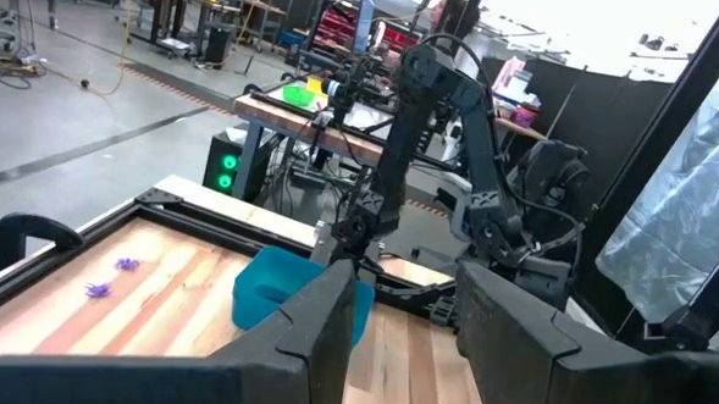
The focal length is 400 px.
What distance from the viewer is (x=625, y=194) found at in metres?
0.589

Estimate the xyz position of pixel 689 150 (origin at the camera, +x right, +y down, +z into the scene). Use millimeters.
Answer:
(1960, -305, 2265)

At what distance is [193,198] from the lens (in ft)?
2.555

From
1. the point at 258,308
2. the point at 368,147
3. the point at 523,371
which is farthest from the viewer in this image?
the point at 368,147

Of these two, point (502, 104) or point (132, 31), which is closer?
point (502, 104)

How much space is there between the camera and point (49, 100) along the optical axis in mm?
3022

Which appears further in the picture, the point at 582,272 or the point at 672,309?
the point at 672,309

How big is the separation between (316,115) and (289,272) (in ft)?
4.095

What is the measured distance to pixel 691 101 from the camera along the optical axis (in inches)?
21.08

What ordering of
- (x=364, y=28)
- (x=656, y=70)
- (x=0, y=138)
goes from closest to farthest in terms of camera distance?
1. (x=0, y=138)
2. (x=364, y=28)
3. (x=656, y=70)

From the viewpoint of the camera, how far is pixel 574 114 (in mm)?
3642

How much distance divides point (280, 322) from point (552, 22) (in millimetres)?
5268

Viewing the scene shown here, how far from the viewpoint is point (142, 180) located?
248.0 centimetres

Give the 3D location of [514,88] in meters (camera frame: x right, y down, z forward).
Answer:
(1.589, -1.161, 4.010)

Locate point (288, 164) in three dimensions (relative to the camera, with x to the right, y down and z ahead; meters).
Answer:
(-0.480, -0.257, 2.728)

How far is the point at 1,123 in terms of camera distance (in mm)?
2497

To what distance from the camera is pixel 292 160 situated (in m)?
2.764

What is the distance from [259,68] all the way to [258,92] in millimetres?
4103

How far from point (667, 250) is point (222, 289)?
2.509m

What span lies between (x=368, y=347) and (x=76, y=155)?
8.601 feet

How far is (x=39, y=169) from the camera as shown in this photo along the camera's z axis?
221.7cm

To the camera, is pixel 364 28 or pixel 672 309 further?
pixel 364 28

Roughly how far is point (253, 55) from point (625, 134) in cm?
463.4
